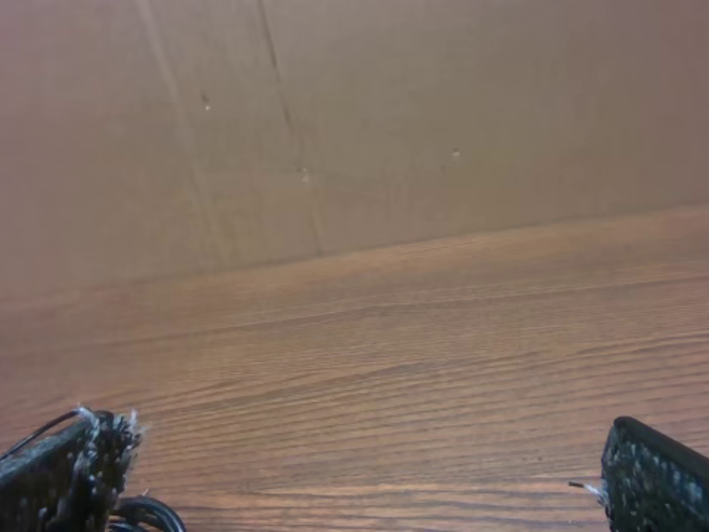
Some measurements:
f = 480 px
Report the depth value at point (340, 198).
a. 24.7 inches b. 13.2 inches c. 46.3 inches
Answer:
a
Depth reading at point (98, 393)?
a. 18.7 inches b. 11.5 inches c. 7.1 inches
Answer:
a
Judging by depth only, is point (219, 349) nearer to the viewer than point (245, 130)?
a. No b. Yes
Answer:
b
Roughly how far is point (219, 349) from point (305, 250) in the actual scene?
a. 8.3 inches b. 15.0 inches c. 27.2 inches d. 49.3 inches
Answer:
a
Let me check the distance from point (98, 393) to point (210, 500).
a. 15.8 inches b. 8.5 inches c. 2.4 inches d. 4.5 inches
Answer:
b
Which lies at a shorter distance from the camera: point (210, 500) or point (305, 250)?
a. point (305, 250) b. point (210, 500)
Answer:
b
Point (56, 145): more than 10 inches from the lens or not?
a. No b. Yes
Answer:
b
